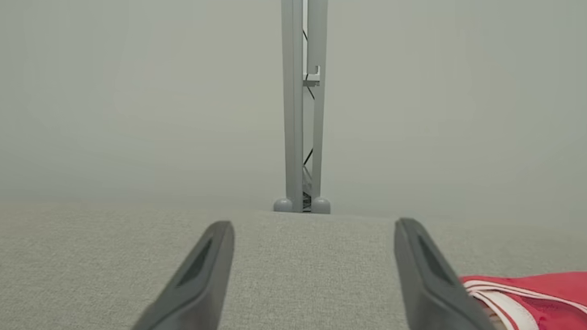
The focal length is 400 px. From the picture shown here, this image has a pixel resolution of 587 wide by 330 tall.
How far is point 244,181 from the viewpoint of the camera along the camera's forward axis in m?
0.804

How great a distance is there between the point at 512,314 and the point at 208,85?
0.619m

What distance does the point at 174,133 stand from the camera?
2.543ft

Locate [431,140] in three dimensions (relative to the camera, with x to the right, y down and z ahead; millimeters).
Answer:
(257, -46, 742)

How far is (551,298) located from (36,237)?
0.494 m

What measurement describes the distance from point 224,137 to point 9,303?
1.577 feet

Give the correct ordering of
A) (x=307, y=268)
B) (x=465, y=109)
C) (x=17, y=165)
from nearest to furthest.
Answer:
(x=307, y=268)
(x=465, y=109)
(x=17, y=165)

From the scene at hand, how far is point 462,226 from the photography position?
481 millimetres

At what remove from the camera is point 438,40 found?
2.222 feet

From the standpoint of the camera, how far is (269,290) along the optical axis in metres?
0.351

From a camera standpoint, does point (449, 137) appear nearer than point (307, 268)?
No

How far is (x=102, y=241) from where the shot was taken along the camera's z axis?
0.433m

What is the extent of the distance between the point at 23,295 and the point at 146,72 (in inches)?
18.89

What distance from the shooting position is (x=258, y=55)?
0.712 metres

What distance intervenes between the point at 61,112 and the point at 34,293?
1.698 feet

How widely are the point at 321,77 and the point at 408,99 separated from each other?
16.0 cm

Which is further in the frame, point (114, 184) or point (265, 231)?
point (114, 184)

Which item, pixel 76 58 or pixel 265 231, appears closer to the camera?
pixel 265 231

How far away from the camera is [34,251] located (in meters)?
0.411

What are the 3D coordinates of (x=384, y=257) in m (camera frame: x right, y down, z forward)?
(0.095, 0.096, 0.405)

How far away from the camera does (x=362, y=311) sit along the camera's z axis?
325 millimetres

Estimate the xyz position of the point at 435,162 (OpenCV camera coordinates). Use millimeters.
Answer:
(272, -5, 758)

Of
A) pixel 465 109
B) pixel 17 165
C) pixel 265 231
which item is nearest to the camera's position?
pixel 265 231
